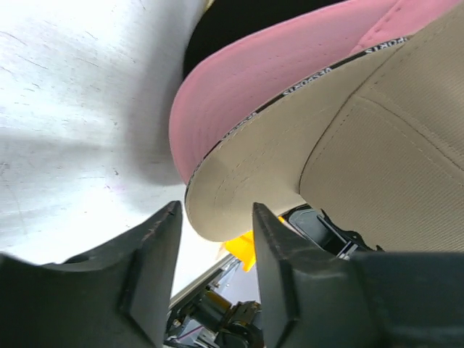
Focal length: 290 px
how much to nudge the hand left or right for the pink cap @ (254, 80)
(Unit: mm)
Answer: Right by 19 mm.
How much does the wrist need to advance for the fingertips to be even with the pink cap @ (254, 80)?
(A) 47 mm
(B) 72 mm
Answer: A
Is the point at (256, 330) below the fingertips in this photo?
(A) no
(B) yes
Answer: B
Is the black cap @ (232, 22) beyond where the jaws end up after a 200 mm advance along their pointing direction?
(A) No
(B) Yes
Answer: A
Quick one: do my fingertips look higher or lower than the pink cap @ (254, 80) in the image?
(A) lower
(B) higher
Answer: A
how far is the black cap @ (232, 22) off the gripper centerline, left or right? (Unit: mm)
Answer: Right by 8 mm.
